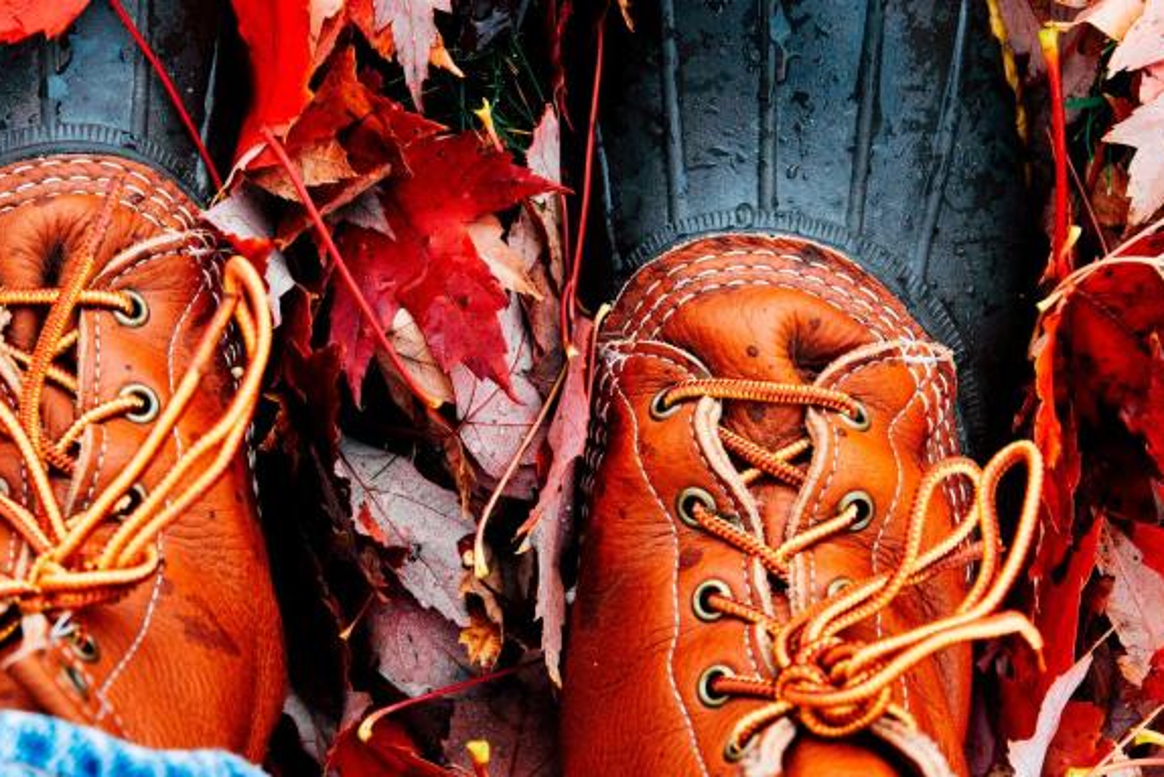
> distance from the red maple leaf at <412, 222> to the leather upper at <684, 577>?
~12 centimeters
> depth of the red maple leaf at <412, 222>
~48 centimeters
